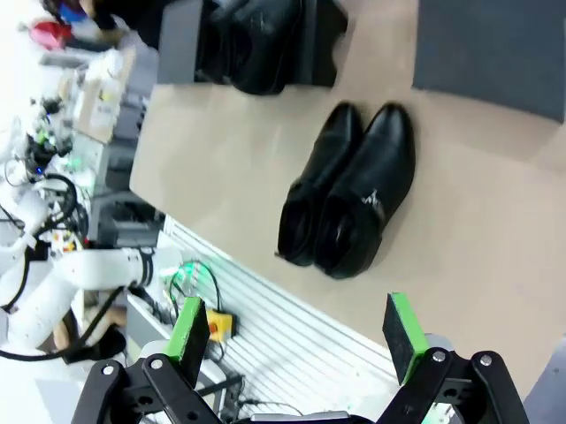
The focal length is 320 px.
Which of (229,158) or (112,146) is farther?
(112,146)

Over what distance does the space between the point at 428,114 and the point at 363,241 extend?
0.218m

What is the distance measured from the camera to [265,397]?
0.790 metres

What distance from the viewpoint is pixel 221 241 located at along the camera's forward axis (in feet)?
2.337

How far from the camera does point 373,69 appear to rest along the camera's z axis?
48.9 cm

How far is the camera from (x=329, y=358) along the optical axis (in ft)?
2.207

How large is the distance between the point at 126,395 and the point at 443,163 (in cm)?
45.6

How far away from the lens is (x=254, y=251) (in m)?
0.644

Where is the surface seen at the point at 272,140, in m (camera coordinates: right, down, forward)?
(-0.022, -0.157, 0.630)

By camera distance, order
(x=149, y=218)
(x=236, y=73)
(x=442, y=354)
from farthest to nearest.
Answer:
1. (x=149, y=218)
2. (x=236, y=73)
3. (x=442, y=354)

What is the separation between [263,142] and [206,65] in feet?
0.910

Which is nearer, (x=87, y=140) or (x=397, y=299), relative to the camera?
(x=397, y=299)

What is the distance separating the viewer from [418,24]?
354 mm

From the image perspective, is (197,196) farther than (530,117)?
Yes

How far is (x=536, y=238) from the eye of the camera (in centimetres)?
32.7

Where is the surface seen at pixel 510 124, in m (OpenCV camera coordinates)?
(0.313, -0.131, 0.351)

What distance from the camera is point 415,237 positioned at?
17.36 inches

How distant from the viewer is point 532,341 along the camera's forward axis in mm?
316

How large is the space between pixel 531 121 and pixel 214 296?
0.884 m

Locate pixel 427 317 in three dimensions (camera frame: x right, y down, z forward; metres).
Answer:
(0.209, 0.144, 0.419)

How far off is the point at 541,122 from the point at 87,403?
20.20 inches

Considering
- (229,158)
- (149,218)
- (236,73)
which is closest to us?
(236,73)

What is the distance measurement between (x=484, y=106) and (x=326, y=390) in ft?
2.169
